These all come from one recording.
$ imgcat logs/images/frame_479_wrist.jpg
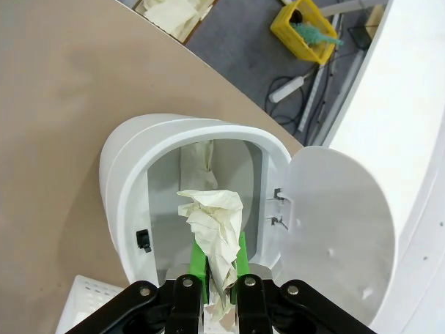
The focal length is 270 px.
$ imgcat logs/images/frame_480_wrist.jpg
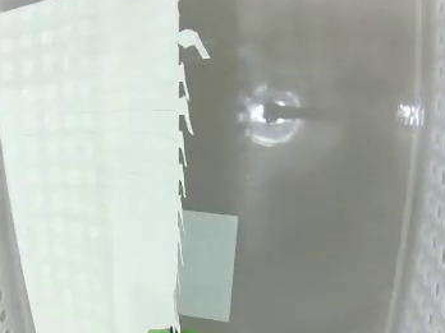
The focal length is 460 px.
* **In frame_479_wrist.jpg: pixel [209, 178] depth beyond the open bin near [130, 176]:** 0.150 metres
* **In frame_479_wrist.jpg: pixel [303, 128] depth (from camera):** 1.586 metres
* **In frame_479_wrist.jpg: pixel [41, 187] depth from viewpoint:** 0.222 metres
